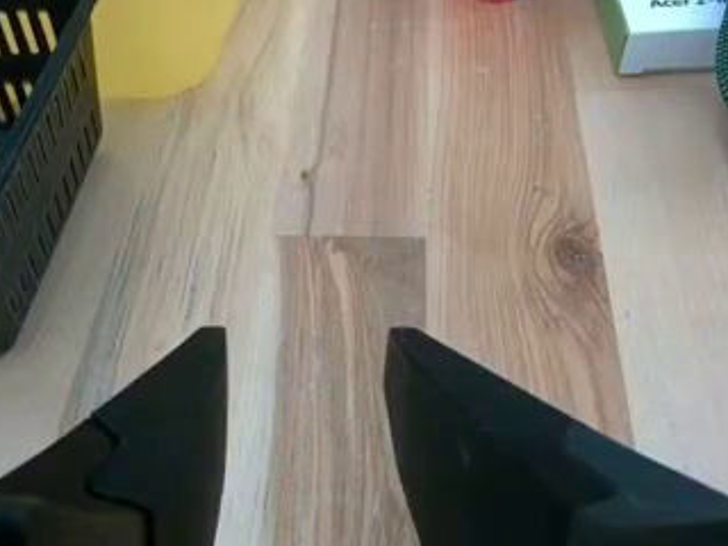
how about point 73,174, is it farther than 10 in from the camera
no
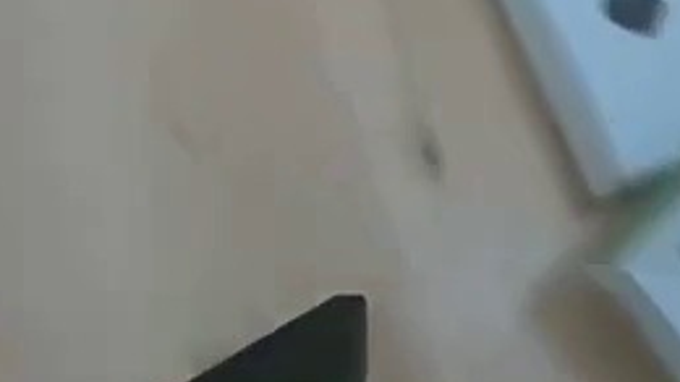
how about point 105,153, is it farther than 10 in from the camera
no
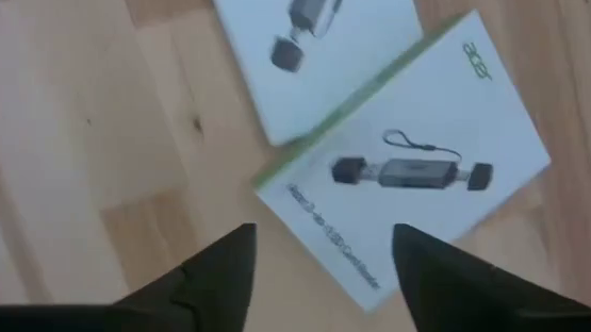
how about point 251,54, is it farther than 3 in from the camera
yes
